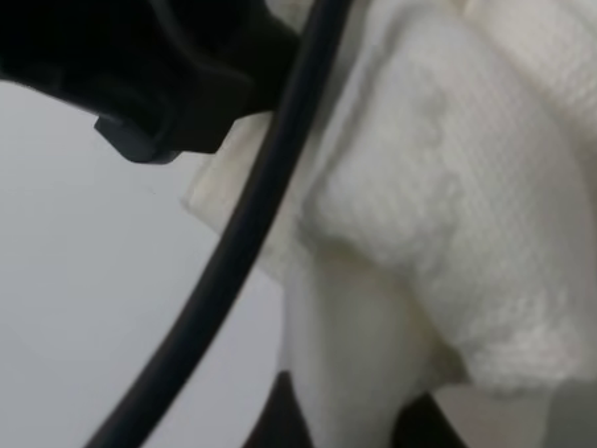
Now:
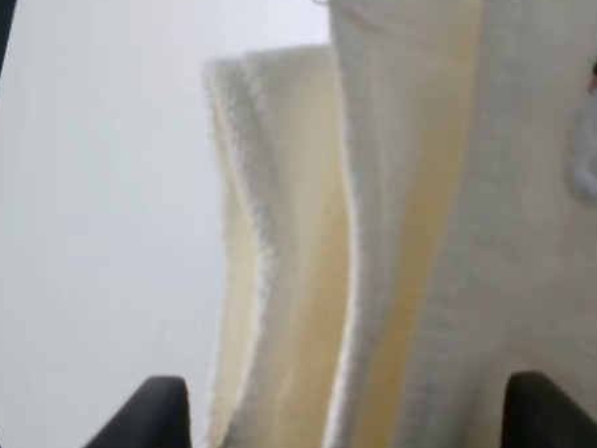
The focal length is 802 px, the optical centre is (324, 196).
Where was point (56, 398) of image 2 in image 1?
out of view
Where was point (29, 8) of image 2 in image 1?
out of view
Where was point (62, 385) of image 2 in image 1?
out of view
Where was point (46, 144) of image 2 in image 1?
out of view
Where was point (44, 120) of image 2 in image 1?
out of view
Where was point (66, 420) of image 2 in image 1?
out of view
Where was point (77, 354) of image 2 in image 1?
out of view
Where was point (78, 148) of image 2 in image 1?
out of view
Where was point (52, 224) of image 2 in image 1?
out of view
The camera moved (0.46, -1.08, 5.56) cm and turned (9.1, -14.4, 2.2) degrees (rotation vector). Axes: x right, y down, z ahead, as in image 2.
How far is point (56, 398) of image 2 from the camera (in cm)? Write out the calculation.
Same point in image 1: out of view, so can't triangulate
Depth by eye ≈ 39.4 cm
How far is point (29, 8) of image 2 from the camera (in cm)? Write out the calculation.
Same point in image 1: out of view, so can't triangulate
Depth by eye ≈ 44.2 cm
